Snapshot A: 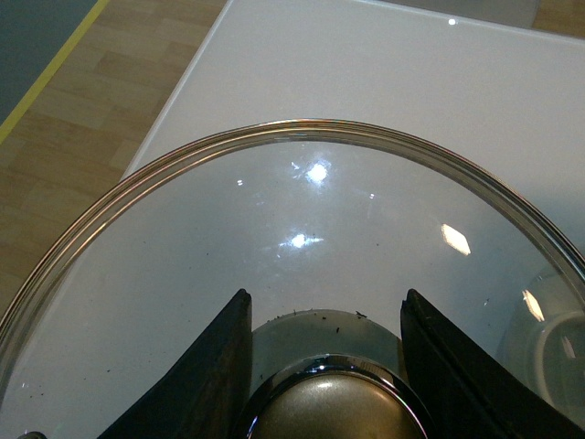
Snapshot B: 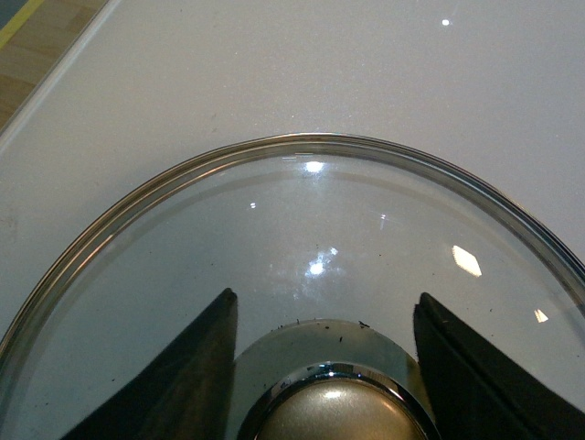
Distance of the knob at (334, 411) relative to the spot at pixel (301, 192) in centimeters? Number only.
11.7
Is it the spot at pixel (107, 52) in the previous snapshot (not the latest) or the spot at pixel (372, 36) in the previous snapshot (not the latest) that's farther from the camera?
spot at pixel (107, 52) in the previous snapshot (not the latest)
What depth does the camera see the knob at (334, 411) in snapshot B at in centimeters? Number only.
7.6
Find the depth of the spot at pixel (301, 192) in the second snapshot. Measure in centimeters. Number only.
17.9
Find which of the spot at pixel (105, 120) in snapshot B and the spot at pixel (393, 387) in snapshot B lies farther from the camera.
spot at pixel (105, 120) in snapshot B
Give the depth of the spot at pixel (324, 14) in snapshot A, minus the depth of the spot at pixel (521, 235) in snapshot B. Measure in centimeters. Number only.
33.9
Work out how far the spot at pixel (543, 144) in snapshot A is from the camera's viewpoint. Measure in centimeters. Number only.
40.5
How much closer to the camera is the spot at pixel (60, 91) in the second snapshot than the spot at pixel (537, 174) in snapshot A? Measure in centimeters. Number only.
18.5
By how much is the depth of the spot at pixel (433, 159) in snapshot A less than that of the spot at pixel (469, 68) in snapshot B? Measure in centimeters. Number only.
5.8
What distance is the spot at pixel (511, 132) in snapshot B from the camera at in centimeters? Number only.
20.2
